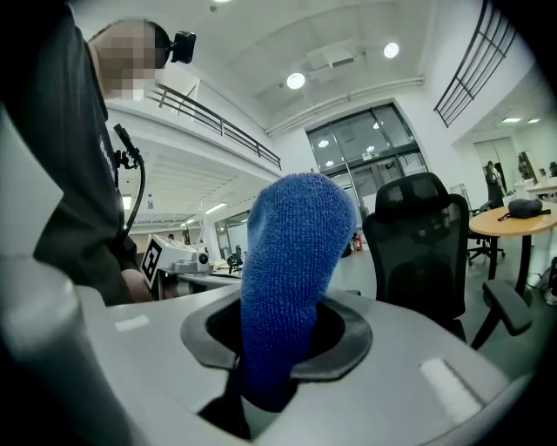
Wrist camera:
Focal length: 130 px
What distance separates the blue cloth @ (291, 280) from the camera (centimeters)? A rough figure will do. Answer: Approx. 6 cm.
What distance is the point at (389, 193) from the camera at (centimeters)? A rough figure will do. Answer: Approx. 50 cm.
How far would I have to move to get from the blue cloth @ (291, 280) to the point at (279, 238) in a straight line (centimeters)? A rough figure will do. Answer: Approx. 2 cm.
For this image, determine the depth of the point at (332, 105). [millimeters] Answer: Approx. 3361 mm.
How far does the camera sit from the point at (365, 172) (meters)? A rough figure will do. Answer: Approx. 3.56 m.
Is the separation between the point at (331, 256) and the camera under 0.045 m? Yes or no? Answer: No.
